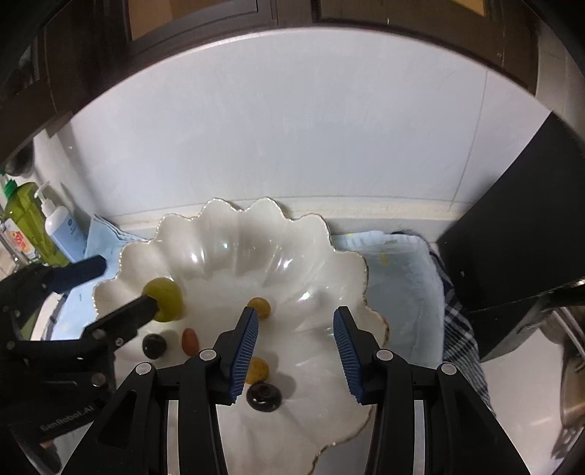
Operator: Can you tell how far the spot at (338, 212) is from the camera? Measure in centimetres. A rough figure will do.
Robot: 26 cm
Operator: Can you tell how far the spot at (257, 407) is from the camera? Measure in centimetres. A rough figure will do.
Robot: 14 cm
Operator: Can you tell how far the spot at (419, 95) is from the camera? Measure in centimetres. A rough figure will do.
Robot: 15 cm
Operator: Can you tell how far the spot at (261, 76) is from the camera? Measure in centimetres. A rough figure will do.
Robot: 15 cm
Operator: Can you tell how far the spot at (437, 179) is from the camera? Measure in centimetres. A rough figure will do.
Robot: 22 cm
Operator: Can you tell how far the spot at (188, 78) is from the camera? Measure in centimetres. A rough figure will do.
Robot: 15 cm
